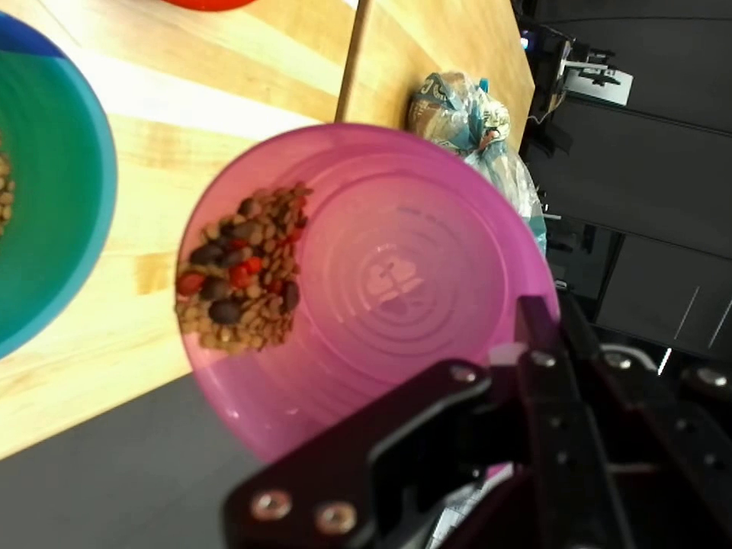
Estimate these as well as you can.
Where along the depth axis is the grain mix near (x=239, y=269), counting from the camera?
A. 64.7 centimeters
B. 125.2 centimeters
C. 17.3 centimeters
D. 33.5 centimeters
C
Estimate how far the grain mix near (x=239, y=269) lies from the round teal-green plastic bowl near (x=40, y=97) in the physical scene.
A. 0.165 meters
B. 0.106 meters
B
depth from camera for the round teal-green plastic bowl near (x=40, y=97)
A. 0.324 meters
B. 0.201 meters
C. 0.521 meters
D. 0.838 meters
B
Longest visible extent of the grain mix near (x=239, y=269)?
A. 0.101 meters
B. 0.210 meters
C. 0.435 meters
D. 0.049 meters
D
